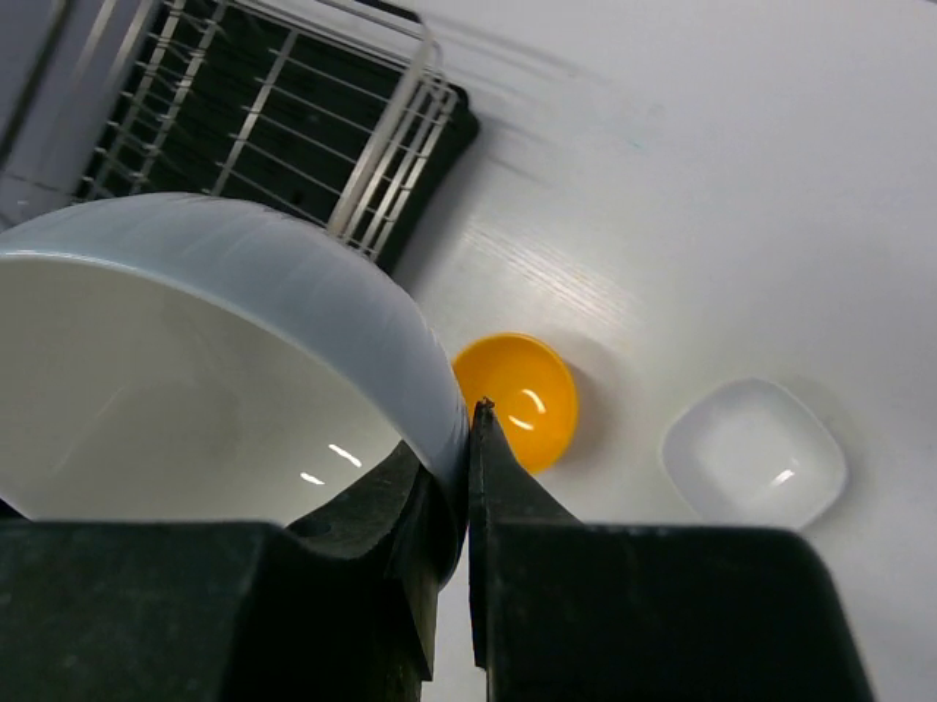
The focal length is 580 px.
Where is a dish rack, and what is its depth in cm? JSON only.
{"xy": [316, 110], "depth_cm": 56.3}
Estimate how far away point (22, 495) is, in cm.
13.9
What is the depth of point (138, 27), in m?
0.595
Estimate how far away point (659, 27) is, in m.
0.479
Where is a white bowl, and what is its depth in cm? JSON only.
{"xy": [750, 457], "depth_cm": 42.0}
